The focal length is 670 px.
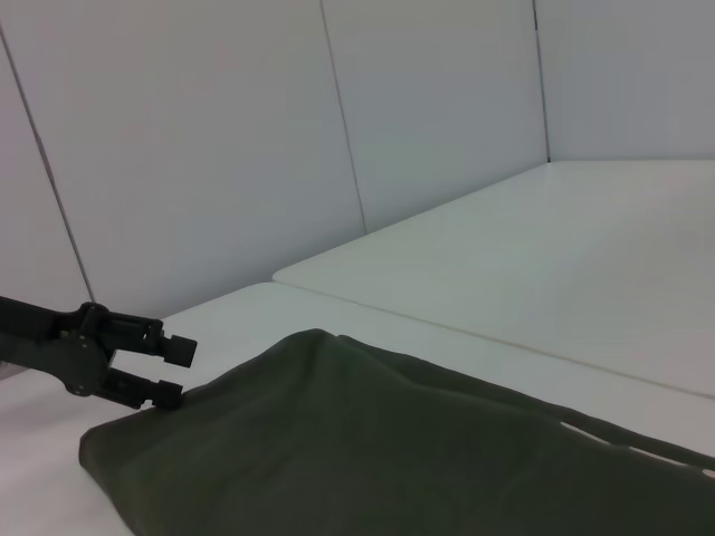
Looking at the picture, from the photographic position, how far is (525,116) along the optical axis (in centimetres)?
111.7

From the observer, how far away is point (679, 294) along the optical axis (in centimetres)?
57.1

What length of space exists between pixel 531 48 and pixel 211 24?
0.539 m

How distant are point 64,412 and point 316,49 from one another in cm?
54.0

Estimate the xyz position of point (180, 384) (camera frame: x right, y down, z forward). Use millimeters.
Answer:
(-162, 101, 597)

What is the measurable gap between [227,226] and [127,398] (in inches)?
14.20

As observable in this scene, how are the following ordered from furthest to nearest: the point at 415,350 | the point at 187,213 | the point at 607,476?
the point at 187,213 → the point at 415,350 → the point at 607,476

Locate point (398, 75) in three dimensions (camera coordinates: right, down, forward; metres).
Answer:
(0.048, -0.276, 0.962)

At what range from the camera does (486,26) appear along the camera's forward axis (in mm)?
1035

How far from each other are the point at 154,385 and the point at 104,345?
52mm

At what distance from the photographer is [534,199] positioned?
0.972 m

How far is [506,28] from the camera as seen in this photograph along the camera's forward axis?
1.058 m

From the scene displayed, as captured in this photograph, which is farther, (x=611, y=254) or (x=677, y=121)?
(x=677, y=121)

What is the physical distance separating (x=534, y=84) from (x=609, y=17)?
15.6cm

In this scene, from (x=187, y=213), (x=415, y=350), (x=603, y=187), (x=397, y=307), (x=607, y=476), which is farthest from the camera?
(x=603, y=187)

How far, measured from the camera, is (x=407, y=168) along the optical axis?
1.001 metres

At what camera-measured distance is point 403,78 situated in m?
0.967

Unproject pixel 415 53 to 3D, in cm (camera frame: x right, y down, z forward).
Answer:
(7.2, -31.0, 97.1)

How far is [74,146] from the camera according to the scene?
742mm

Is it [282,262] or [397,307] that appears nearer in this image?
[397,307]

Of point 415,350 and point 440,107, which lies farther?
point 440,107

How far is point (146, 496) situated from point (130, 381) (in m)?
0.133

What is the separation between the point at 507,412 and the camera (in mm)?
446
